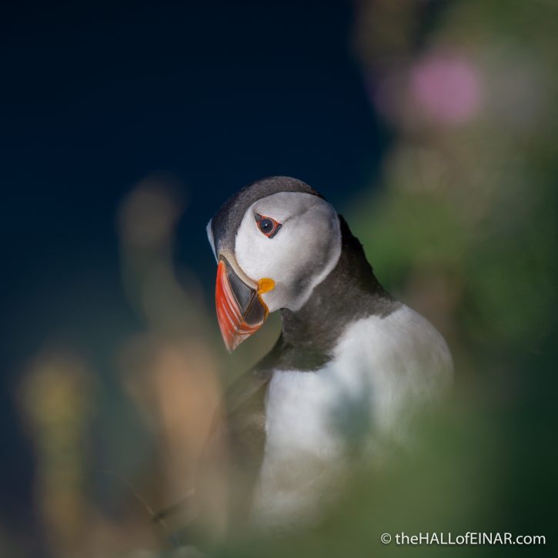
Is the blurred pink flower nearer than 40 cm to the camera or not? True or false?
True
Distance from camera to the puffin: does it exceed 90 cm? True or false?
False
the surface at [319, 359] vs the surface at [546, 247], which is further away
The surface at [319, 359]
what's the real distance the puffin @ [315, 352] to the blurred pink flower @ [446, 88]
~23.1 cm
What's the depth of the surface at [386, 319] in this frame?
~50.6 cm
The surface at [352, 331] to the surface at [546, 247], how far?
~23.4 cm
